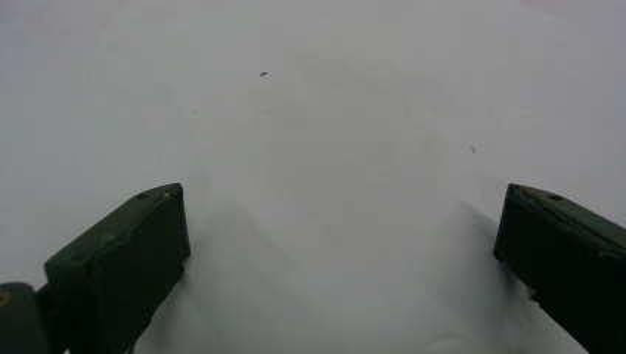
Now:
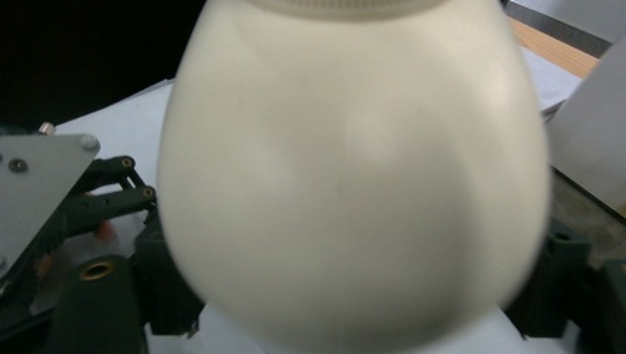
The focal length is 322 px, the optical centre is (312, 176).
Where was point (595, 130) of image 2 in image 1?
out of view
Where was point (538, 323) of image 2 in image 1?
moved
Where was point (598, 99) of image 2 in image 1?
out of view
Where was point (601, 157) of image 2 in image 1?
out of view
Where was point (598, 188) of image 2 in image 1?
out of view
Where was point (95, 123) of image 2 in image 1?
out of view
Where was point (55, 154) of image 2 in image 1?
out of view
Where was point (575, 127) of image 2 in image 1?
out of view
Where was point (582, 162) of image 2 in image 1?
out of view
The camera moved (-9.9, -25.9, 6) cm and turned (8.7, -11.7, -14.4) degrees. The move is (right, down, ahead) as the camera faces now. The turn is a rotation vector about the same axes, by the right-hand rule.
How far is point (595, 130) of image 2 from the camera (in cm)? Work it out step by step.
In image 1: out of view, so can't triangulate
Depth ≈ 13.7 cm
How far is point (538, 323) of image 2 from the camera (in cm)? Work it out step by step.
In image 1: it moved, so can't triangulate
Depth ≈ 7.0 cm
